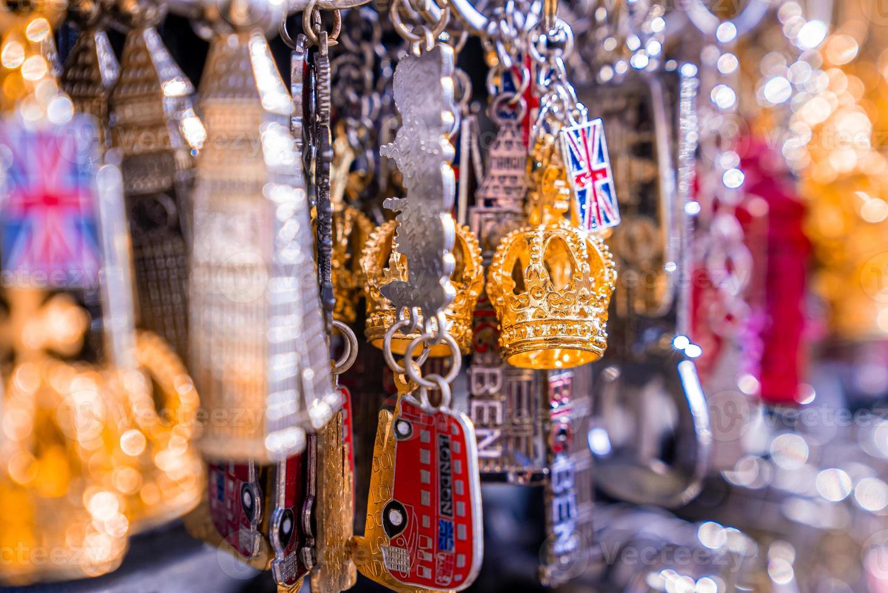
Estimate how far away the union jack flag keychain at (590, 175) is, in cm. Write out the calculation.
Edge pixels: (580, 123), (600, 231)
Actual size ≈ 2.8 cm
Size in pixels = √((600 − 580)² + (231 − 123)²) = 110 px
Focal length ≈ 1130 px
Depth = focal length × actual size ÷ size in pixels = 1130 × 2.8 ÷ 110 = 28.8 cm
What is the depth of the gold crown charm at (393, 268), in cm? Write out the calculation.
Edge pixels: (396, 221), (396, 354)
Actual size ≈ 3.3 cm
Size in pixels = 354 − 221 = 133 px
Depth = focal length × actual size ÷ size in pixels = 1130 × 3.3 ÷ 133 = 28.0 cm
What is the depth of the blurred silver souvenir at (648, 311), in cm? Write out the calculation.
Edge pixels: (650, 74), (656, 508)
Actual size ≈ 13.5 cm
Size in pixels = √((656 − 650)² + (508 − 74)²) = 434 px
Depth = focal length × actual size ÷ size in pixels = 1130 × 13.5 ÷ 434 = 35.1 cm
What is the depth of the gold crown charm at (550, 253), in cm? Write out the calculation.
Edge pixels: (555, 137), (520, 368)
Actual size ≈ 5.8 cm
Size in pixels = √((555 − 520)² + (368 − 137)²) = 234 px
Depth = focal length × actual size ÷ size in pixels = 1130 × 5.8 ÷ 234 = 28.0 cm
